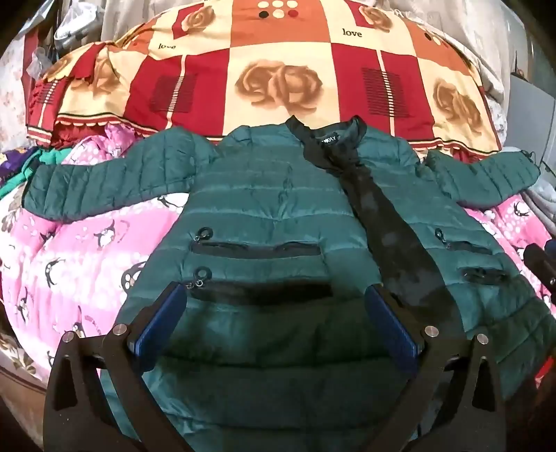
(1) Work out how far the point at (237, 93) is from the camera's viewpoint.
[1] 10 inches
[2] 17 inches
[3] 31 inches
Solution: 2
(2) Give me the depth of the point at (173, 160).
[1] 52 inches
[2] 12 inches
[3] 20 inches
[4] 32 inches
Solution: 2
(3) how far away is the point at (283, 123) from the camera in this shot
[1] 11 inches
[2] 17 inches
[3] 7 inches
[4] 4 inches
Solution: 2
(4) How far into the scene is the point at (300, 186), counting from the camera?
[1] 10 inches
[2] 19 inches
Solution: 1
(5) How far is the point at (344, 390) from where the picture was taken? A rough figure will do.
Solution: 4 inches
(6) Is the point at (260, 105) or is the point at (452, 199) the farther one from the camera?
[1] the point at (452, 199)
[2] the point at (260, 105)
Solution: 2
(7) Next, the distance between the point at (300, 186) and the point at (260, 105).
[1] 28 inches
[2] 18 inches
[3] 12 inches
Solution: 3
